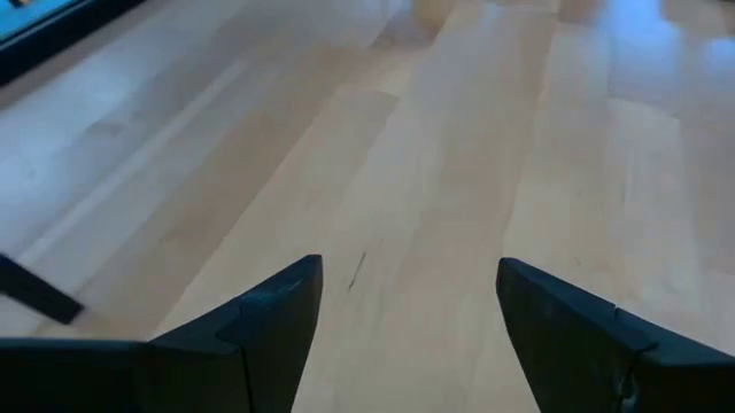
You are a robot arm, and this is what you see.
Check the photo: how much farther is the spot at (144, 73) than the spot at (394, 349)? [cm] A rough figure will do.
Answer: About 13 cm.
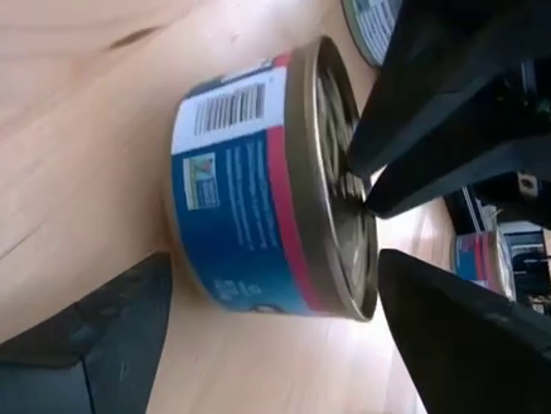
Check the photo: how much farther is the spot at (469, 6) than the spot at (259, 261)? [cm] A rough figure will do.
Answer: About 4 cm.
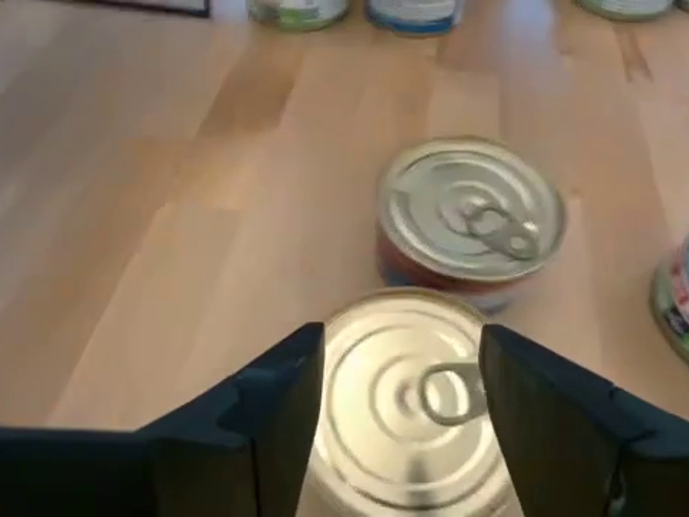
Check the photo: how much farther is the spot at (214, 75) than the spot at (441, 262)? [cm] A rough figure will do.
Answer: About 13 cm.
